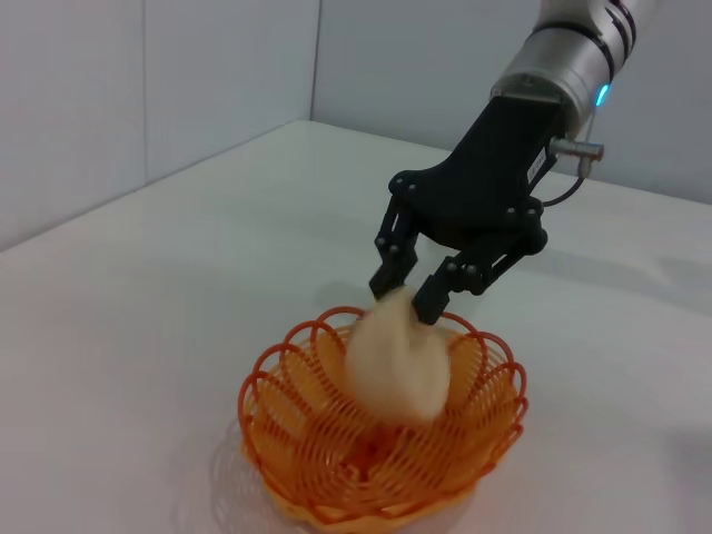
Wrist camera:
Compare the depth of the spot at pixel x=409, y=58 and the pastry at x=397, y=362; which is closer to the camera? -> the pastry at x=397, y=362
